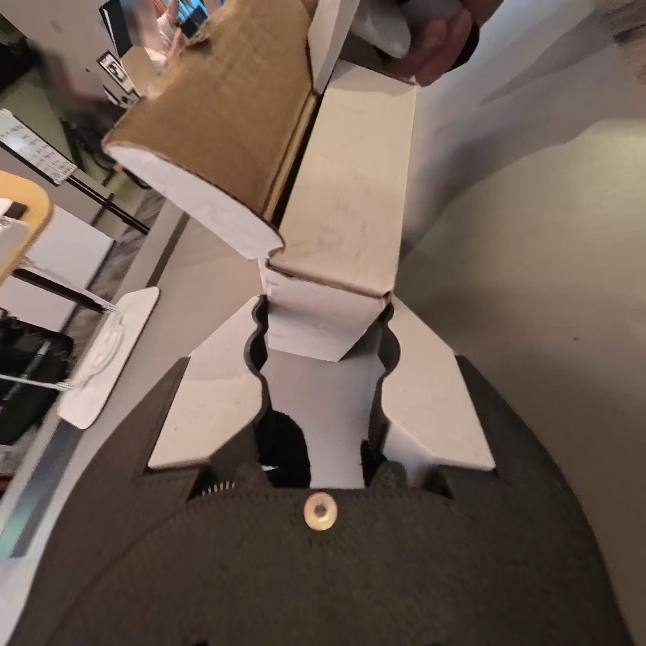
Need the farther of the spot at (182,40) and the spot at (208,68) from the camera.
The spot at (182,40)
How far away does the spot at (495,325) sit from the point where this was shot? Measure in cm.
15.5 centimeters
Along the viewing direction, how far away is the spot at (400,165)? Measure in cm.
13.1 centimeters
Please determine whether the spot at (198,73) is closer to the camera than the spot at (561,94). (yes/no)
Yes
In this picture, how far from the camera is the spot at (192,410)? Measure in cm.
7.2 centimeters
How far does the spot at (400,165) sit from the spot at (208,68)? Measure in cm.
8.7 centimeters
